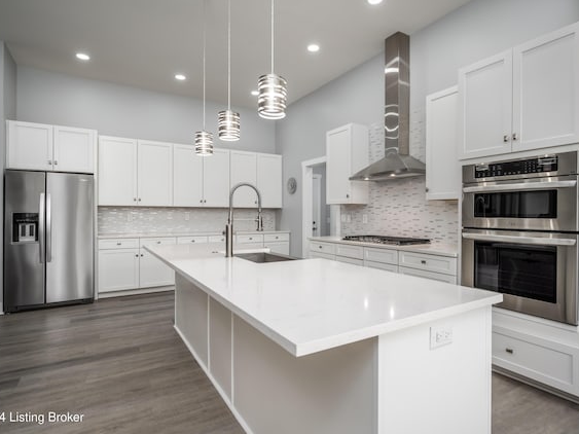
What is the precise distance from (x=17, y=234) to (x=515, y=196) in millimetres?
5244

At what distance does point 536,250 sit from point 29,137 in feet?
18.1

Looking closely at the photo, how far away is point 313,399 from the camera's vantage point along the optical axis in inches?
52.0

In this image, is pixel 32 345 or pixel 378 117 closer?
pixel 32 345

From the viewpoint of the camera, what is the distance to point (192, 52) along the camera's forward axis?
4207mm

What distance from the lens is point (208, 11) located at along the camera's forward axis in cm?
334

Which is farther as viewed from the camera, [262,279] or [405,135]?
[405,135]

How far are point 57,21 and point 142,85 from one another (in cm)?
177

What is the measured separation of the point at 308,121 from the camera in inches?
221

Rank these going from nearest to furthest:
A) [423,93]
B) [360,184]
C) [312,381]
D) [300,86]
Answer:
[312,381], [423,93], [360,184], [300,86]

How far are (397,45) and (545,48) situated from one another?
1.78 meters

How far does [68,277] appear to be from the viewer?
4.34 m

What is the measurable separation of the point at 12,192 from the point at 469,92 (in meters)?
5.02

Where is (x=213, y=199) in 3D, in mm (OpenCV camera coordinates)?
(-1304, -309, 5710)

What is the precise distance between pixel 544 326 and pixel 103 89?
20.0 ft

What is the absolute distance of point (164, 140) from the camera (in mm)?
5611

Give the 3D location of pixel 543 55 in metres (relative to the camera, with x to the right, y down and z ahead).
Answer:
(1.68, -1.07, 2.14)

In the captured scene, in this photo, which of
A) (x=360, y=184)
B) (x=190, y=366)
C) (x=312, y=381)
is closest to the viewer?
(x=312, y=381)

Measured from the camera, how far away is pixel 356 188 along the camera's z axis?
425 cm

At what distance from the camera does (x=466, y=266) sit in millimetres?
2600

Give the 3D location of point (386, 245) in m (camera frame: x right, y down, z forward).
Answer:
(0.98, 0.29, 3.30)

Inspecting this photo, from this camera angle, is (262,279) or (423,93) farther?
(423,93)

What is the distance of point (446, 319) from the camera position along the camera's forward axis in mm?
1252
